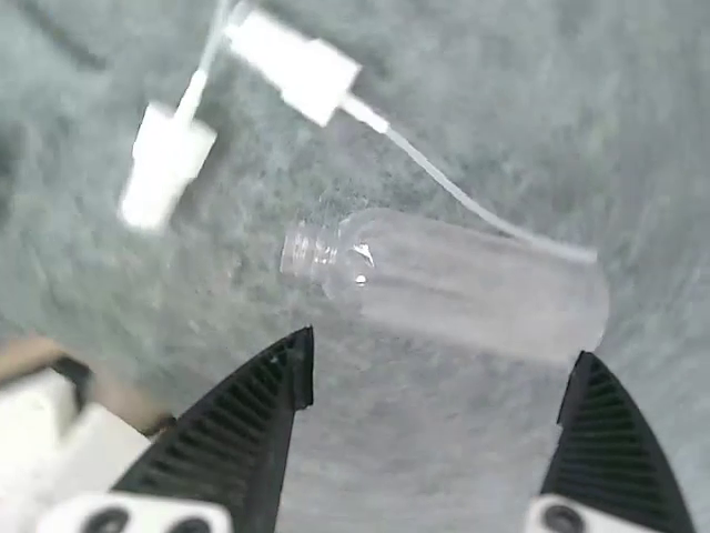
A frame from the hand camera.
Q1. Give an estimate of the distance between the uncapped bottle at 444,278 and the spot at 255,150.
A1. 89 mm

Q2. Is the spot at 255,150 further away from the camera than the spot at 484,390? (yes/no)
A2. no

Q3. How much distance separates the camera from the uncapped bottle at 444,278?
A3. 205 mm

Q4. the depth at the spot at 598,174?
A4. 192 mm

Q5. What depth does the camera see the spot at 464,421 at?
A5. 232 mm

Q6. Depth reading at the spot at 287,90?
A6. 165 mm

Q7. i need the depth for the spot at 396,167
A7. 190 mm

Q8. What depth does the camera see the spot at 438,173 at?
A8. 191 mm

